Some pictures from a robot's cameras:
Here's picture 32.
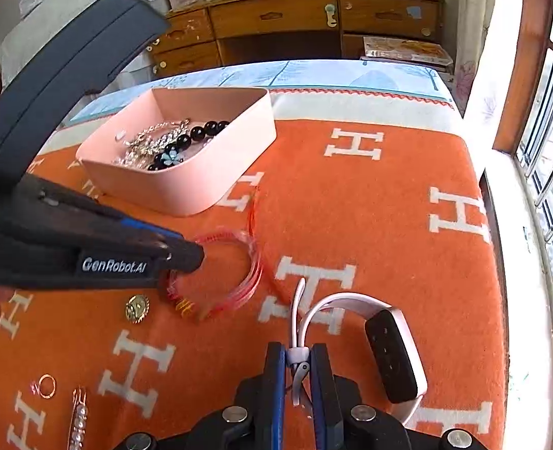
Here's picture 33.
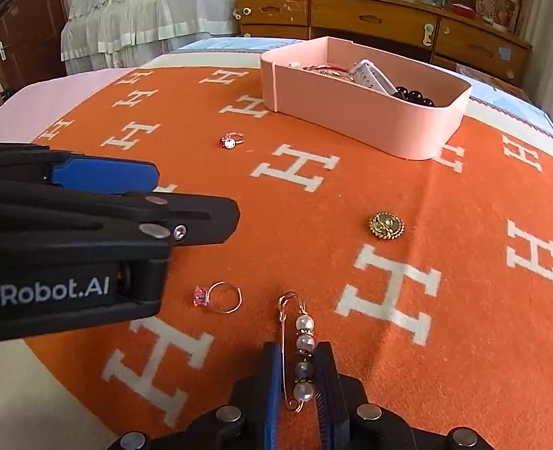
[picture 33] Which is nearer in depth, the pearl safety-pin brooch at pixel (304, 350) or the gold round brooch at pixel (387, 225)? pearl safety-pin brooch
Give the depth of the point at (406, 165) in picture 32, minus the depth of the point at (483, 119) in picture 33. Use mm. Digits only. -52
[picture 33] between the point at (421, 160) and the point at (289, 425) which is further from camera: point at (421, 160)
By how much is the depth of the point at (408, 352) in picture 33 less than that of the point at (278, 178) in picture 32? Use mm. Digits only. 123
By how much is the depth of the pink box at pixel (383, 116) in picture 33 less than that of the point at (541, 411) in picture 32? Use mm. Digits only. 108
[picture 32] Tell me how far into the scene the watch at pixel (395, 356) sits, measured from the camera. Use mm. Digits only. 119
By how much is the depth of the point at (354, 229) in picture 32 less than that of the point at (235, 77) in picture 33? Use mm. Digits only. 157
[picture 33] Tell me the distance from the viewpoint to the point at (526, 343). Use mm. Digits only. 113
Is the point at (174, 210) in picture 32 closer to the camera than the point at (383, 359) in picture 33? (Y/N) N
